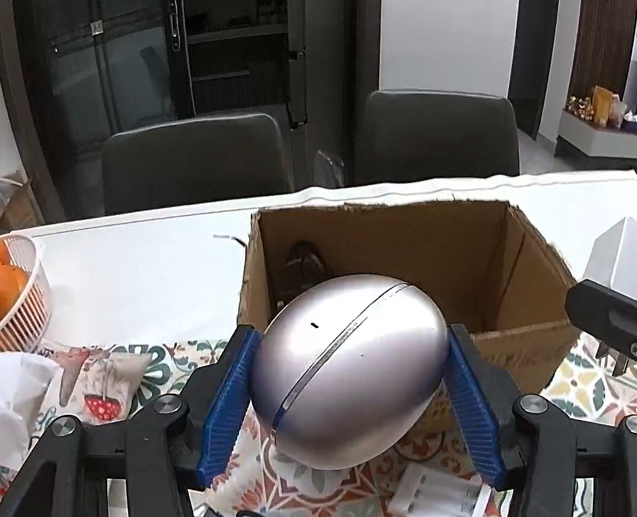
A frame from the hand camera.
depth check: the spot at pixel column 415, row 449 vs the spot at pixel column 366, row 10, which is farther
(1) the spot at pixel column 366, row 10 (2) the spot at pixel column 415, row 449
(1)
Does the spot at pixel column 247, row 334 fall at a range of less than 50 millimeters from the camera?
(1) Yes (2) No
(2)
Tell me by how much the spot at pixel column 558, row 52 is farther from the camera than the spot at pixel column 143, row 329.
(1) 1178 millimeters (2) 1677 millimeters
(2)
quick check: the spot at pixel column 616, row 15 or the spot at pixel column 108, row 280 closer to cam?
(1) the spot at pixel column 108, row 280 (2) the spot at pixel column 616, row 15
(1)
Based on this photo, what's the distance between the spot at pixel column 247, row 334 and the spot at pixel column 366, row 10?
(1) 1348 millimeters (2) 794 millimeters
(1)
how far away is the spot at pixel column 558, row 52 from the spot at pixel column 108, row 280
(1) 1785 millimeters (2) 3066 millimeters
(2)
